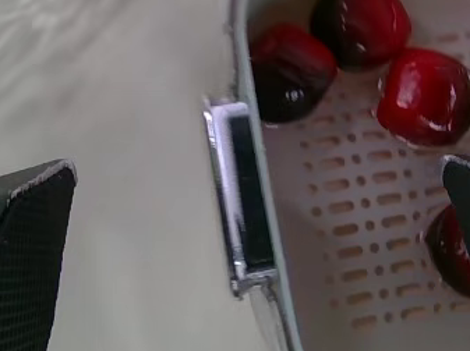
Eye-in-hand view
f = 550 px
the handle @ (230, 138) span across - 1.0 centimeters
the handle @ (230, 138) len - 4.3 centimeters
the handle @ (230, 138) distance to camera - 13.0 centimeters
